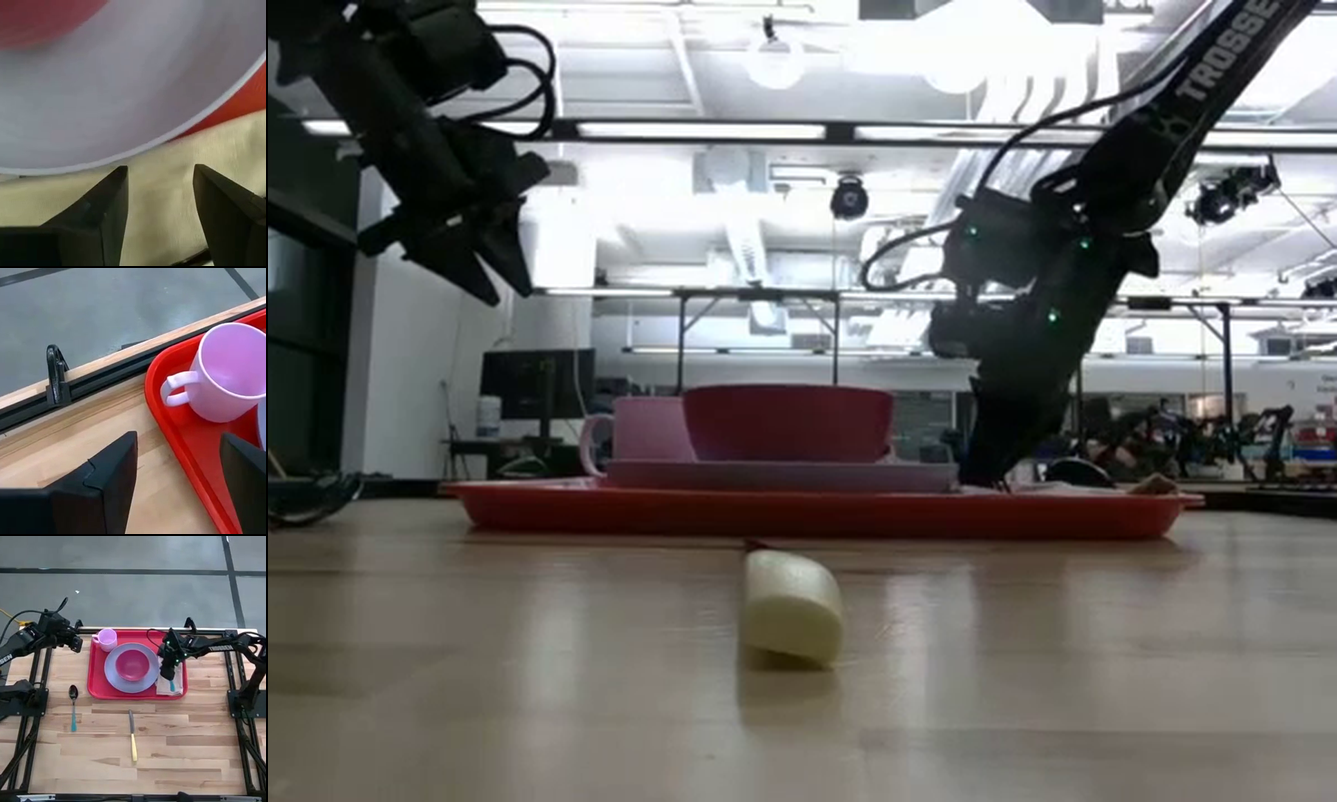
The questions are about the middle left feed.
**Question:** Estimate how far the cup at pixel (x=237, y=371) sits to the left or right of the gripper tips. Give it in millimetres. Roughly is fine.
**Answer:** Looks like 86 mm to the right.

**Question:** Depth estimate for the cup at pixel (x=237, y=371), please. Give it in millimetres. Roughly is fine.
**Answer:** Close to 301 mm.

